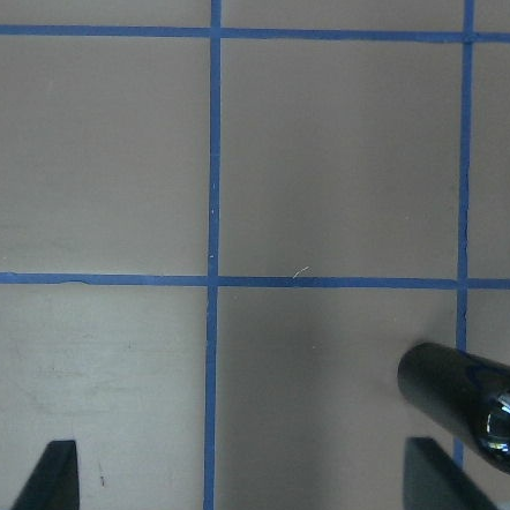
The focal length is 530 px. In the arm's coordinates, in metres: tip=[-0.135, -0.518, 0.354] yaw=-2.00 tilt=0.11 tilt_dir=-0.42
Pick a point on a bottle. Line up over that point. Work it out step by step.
Bottle: at (501, 407)
Going straight down, the gripper lands at: (209, 321)
Error right in the picture ≈ 0.192 m
Error up in the picture ≈ -0.042 m
Picture right, in the arm's axes = (cos(yaw), sin(yaw)) = (cos(-2.00), sin(-2.00)) = (-0.416, -0.909)
Picture up, in the arm's axes = (-sin(yaw), cos(yaw)) = (0.909, -0.416)
Move = error right * picture right + error up * picture up = 0.192 * (-0.416, -0.909) + (-0.042) * (0.909, -0.416) = (-0.118, -0.157) m
Target = tip + move = (-0.135, -0.518) + (-0.118, -0.157) = (-0.253, -0.675) m
Length of the move = sqrt((-0.118)^2 + (-0.157)^2) = 0.196 m
Lined up before moving (within 0.02 m)? 0.196 >= 0.02, so no
